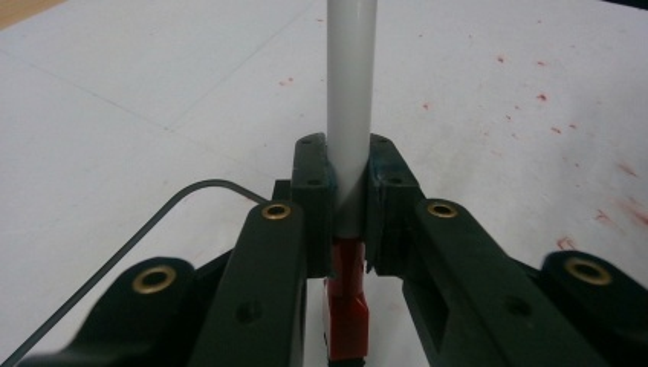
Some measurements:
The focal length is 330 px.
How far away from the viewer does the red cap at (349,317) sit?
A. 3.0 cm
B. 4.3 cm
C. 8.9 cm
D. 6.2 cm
C. 8.9 cm
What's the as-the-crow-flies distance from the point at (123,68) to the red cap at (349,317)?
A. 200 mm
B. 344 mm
A. 200 mm
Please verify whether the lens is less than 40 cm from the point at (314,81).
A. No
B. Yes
B. Yes
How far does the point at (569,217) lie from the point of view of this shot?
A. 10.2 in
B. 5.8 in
B. 5.8 in
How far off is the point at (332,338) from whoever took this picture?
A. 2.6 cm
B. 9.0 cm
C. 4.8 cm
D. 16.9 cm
B. 9.0 cm
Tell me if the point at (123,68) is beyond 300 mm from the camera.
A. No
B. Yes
A. No
